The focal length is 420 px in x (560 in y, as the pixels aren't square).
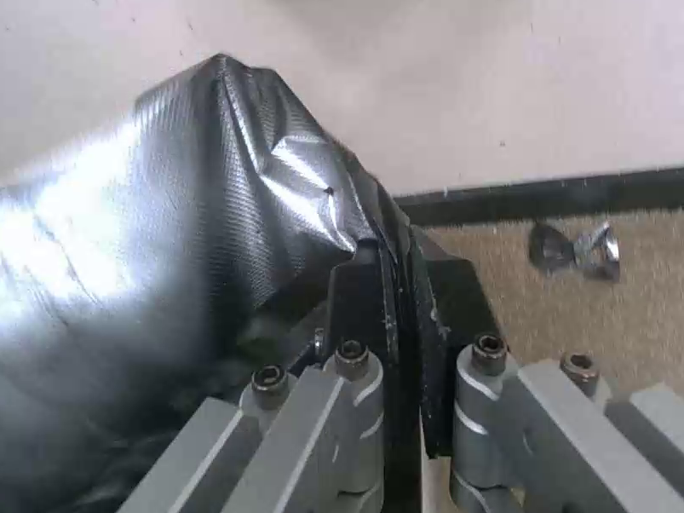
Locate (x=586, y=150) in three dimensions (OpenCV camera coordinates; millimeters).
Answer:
(275, -90, 449)

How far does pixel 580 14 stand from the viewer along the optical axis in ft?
1.12

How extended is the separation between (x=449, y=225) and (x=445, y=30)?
8.91 inches

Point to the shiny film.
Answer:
(206, 221)

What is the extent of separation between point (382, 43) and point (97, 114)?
14.04 inches

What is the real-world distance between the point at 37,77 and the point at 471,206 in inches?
20.73

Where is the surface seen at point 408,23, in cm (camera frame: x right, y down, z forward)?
(6.1, -16.0, 37.3)

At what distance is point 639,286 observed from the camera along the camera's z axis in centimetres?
45.2

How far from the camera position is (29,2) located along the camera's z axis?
40.2 centimetres

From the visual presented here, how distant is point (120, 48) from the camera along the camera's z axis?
16.99 inches

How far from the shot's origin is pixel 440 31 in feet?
1.23

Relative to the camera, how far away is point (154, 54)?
1.425ft

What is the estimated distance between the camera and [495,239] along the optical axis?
52.6 cm

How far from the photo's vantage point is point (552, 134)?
44.3 cm

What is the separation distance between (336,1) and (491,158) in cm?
23.5
